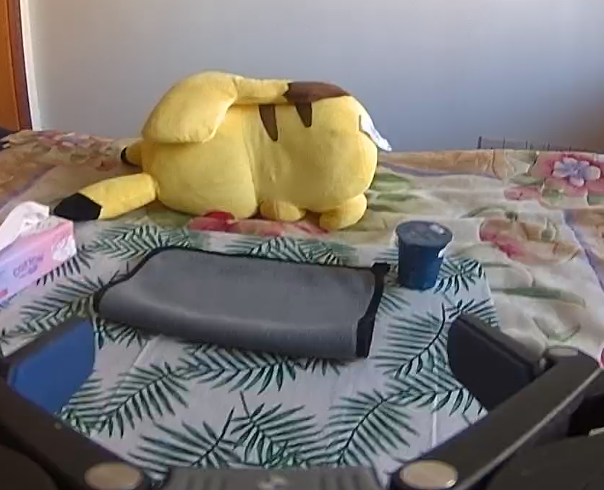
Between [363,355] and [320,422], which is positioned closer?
[320,422]

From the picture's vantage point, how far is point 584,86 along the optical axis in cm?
158.6

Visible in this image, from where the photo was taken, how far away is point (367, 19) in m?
1.635

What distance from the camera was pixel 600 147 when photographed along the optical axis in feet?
5.463

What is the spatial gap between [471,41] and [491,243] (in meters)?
1.093

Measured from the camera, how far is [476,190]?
0.947 m

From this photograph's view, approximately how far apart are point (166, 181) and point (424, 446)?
57.4cm

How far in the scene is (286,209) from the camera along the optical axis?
2.738 feet

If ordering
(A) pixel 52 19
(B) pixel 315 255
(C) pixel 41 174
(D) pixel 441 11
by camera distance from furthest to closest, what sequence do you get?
1. (A) pixel 52 19
2. (D) pixel 441 11
3. (C) pixel 41 174
4. (B) pixel 315 255

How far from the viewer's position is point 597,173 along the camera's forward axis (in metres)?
0.953

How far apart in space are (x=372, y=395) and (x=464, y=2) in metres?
1.488

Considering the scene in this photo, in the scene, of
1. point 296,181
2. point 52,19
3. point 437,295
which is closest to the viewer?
point 437,295

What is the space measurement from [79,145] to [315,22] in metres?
0.943

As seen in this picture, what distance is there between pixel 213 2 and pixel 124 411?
5.245ft

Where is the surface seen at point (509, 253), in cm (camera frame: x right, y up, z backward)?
(30.6, -1.6, -74.9)

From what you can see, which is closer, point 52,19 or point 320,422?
point 320,422

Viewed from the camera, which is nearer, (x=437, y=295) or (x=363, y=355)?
(x=363, y=355)

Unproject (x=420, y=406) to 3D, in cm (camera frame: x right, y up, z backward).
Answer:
(10.6, -14.6, -45.7)

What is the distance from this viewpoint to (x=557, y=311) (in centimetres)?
61.9

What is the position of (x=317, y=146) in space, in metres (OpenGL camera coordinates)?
(0.023, 0.147, -0.791)

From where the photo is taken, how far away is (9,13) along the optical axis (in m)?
1.695

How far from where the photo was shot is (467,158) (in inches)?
40.82

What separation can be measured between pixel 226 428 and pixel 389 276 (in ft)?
1.015
